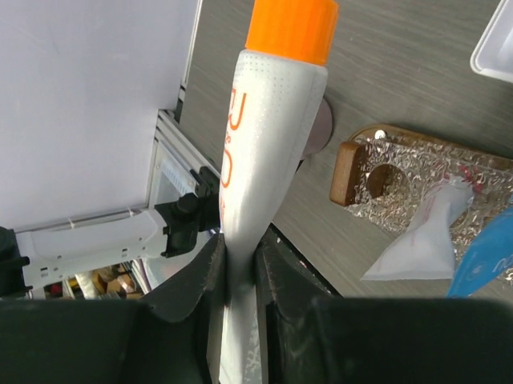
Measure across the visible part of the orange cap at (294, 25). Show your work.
Real span ~ 2.6 cm
Edge pixels: (251, 16), (333, 34)
Span in pixels = sqrt((333 - 251)**2 + (34 - 16)**2) = 84 px
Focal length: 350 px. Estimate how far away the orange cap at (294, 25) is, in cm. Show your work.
Distance = focal length * real span / span in pixels = 350 * 2.6 / 84 = 10.8 cm
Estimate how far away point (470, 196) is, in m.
0.248
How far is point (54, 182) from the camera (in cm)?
75.8
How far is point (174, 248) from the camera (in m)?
0.554
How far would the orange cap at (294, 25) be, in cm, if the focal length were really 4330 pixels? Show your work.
Distance = focal length * real span / span in pixels = 4330 * 2.6 / 84 = 134.0 cm
